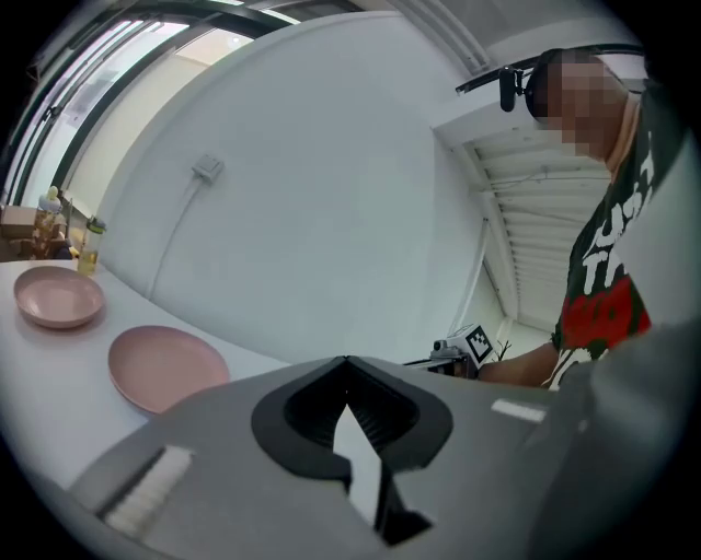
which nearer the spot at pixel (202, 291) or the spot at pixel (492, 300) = the spot at pixel (202, 291)
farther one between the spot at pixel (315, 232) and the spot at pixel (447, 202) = the spot at pixel (447, 202)
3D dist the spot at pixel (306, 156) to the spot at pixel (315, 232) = 12.6 inches
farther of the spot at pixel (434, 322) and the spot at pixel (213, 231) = the spot at pixel (434, 322)
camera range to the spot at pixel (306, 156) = 22.5 inches
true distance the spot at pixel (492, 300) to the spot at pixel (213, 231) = 146.8 inches
